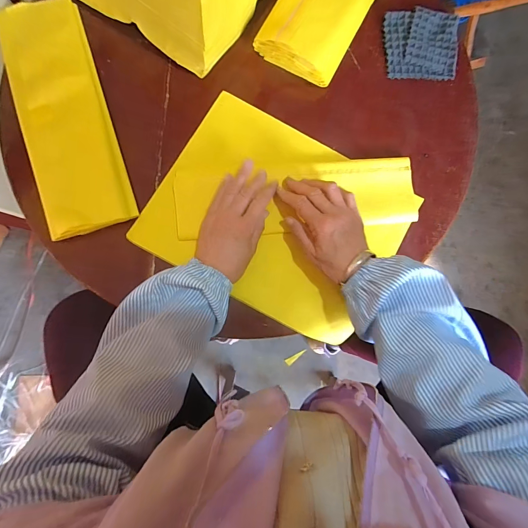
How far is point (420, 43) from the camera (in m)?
0.498
